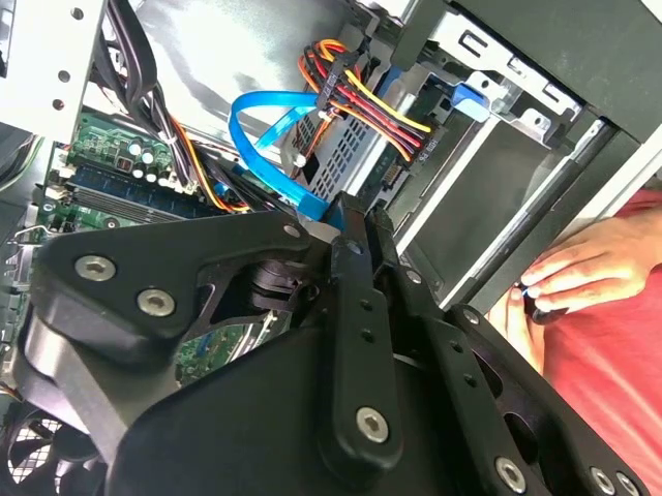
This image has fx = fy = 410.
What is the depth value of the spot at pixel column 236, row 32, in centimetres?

28.0 centimetres

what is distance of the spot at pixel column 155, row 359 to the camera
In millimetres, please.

70 millimetres

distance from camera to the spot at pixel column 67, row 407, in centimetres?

7.4 centimetres

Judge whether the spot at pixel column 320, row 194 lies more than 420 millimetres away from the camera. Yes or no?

No

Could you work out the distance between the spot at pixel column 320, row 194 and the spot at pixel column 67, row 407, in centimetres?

17.7 centimetres

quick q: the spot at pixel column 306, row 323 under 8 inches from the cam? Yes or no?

Yes

